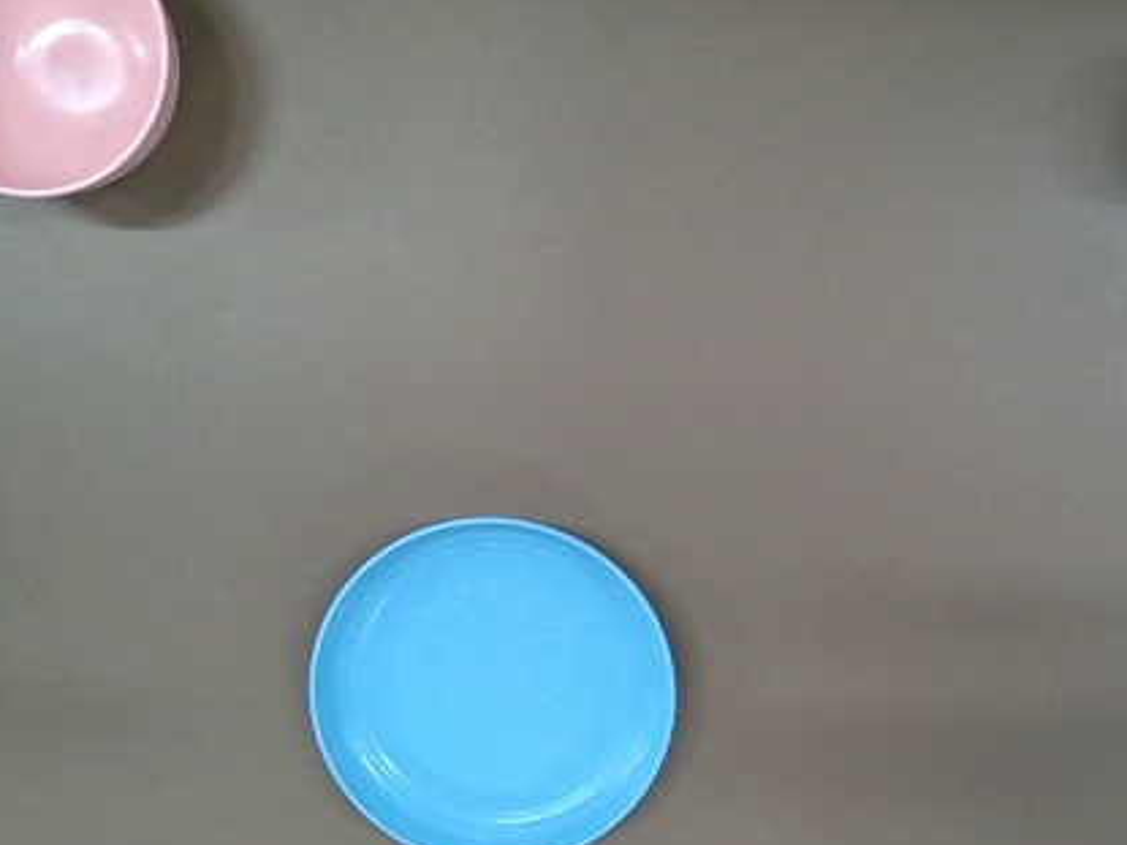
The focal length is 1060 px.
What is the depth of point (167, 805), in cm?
60.1
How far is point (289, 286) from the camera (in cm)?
55.2
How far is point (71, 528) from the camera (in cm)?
57.1
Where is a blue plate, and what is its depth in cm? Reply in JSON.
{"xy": [495, 688], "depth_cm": 59.2}
